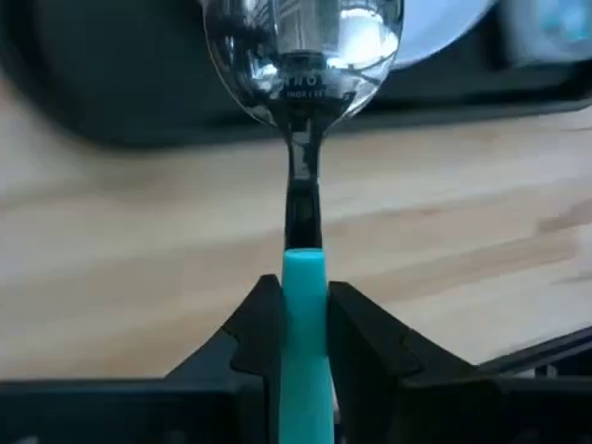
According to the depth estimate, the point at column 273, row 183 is 25.7 centimetres from the camera.
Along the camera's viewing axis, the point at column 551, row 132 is 33.9 centimetres out.
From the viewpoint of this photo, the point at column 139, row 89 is 22.0 centimetres away.
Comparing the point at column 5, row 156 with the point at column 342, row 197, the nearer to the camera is the point at column 5, row 156.
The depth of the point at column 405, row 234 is 29.9 centimetres.
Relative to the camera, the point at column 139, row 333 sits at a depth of 23.6 centimetres.
